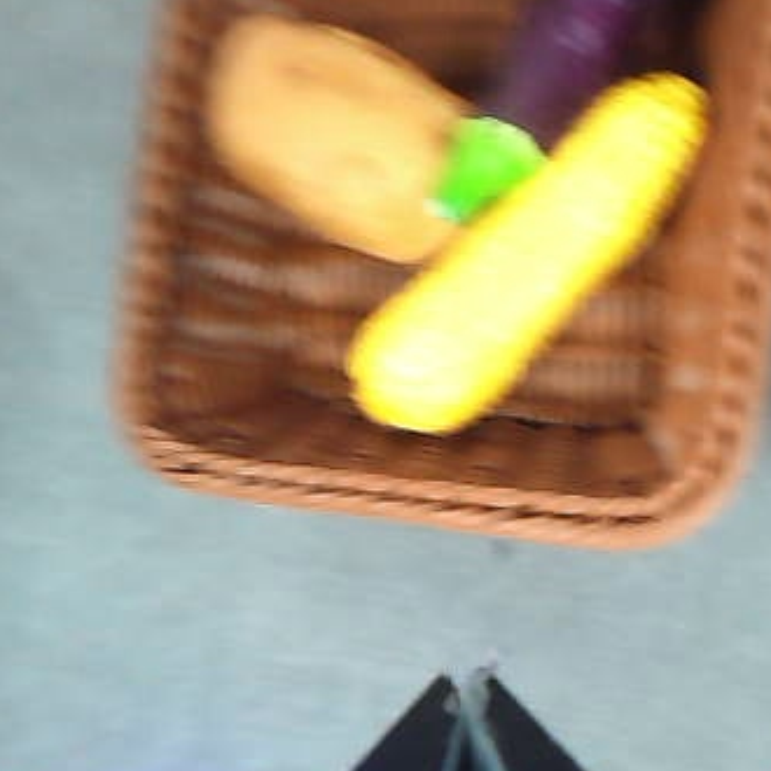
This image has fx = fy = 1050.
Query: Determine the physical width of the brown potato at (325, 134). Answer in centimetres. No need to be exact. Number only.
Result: 5
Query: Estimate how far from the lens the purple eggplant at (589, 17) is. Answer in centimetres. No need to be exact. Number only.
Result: 29
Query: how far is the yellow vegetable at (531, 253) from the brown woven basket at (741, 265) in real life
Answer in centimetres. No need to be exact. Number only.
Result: 6
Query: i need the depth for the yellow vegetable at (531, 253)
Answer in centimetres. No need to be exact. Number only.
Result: 30
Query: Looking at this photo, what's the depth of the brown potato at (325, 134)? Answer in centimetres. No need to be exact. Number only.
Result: 29
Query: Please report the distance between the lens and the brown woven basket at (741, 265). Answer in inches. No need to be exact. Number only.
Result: 11
